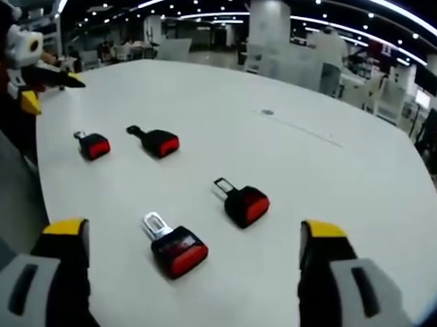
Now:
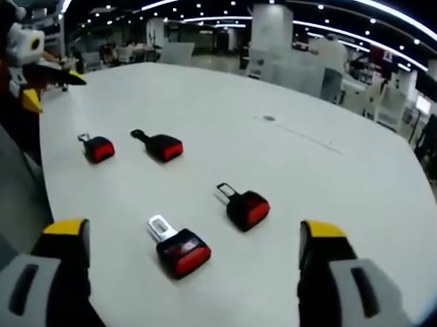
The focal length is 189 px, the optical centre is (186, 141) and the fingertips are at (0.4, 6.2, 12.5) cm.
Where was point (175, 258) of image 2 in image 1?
[170, 257]
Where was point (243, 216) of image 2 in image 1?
[241, 213]
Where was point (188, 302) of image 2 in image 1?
[186, 301]
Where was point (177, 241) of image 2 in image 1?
[173, 240]
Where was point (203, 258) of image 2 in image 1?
[200, 257]
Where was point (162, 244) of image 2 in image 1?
[157, 242]
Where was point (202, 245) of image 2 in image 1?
[199, 243]
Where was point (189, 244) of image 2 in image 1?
[185, 242]
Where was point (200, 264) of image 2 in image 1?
[196, 263]
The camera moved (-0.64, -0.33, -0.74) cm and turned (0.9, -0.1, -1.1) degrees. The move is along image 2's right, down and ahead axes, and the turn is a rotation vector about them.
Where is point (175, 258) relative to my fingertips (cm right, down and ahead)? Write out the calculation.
Same point in image 1: (170, 257)
Lens distortion: too large to triangulate
Depth by eye: about 17.1 cm
Right of the camera: about -1.1 cm
Down from the camera: about 12.3 cm
Offset = (right, down, depth) - fingertips = (-1.1, 12.3, 17.1) - (0.4, 6.2, 12.5) = (-1.5, 6.1, 4.6) cm
Between the fingers? no
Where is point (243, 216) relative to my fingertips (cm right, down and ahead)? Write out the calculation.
Same point in image 1: (241, 213)
Lens distortion: small
Without the rotation = (241, 213) rotated by (-0.9, 0.1, 1.1) degrees = (240, 218)
Disparity in x = 240 - 243 = -3 px, too small to triangulate
Depth by eye: about 22.7 cm
Right of the camera: about 7.5 cm
Down from the camera: about 10.0 cm
Offset = (right, down, depth) - fingertips = (7.5, 10.0, 22.7) - (0.4, 6.2, 12.5) = (7.1, 3.8, 10.2) cm
Between the fingers? no
